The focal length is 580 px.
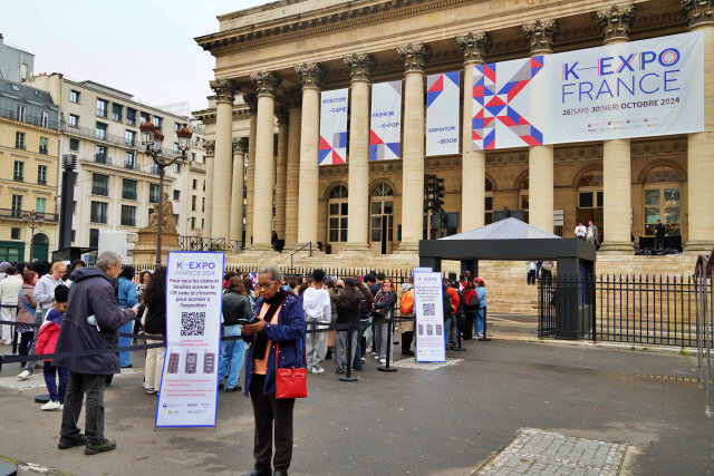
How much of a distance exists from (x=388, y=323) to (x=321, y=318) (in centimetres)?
128

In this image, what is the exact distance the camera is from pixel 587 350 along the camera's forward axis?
14250 millimetres

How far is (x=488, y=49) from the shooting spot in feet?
94.7

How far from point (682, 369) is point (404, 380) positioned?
6.00 metres

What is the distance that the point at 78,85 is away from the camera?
6103cm

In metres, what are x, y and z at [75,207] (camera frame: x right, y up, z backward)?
(-29.17, 3.12, -59.91)

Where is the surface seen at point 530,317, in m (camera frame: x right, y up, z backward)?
(6.24, -2.85, -20.80)

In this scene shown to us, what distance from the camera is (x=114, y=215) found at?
6338 cm

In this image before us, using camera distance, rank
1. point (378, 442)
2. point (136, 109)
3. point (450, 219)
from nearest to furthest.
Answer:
point (378, 442), point (450, 219), point (136, 109)

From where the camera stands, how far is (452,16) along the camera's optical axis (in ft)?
92.8

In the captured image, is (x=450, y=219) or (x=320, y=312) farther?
(x=450, y=219)

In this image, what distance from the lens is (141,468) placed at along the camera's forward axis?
17.7 feet

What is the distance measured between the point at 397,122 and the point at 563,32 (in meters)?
9.29

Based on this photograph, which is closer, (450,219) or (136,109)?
(450,219)

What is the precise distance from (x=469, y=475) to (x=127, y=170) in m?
65.7

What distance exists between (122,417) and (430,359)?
6.55 metres

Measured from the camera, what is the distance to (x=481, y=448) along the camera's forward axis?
6152 mm

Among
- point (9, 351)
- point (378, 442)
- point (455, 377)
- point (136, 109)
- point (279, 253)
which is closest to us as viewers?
point (378, 442)

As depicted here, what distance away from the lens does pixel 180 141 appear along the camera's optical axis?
20.8m

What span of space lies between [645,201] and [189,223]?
5670 cm

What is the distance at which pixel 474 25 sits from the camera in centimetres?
2778

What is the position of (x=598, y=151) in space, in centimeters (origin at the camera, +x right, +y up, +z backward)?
(1280, 461, -3066)

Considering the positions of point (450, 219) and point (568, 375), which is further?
point (450, 219)
